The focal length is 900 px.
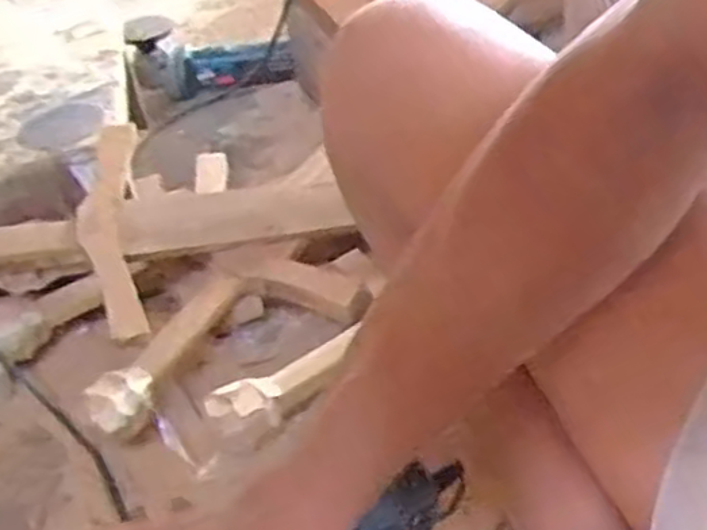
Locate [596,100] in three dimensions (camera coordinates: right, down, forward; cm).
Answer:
(9.6, -6.5, 35.3)

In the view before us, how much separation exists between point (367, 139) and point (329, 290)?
0.365m

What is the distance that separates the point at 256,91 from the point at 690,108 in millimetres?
1068

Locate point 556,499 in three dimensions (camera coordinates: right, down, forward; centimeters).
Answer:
(9.7, 11.3, 43.0)

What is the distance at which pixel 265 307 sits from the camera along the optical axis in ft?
2.916

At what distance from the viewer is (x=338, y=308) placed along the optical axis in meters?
0.816

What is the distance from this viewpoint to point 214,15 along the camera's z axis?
5.550ft

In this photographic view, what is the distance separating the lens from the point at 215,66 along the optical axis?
136.0cm

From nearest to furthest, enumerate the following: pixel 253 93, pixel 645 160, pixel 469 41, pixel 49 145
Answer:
pixel 645 160, pixel 469 41, pixel 49 145, pixel 253 93

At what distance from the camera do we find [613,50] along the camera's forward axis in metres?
0.351

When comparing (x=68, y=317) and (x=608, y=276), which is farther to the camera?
(x=68, y=317)

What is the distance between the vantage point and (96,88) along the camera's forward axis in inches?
39.86

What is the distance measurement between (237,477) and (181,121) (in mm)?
737

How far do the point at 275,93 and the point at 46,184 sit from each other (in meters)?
0.511

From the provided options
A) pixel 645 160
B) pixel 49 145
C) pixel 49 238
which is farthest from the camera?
pixel 49 145

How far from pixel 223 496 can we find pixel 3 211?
394 millimetres

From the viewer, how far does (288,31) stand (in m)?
1.307

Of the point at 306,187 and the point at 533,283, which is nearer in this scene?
the point at 533,283

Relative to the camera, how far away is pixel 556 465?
0.426 m

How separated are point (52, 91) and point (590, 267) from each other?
801mm

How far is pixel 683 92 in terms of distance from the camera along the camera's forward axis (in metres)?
0.347

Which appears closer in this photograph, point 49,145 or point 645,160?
point 645,160

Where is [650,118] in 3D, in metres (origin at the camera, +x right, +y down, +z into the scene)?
(0.116, -0.057, 0.350)
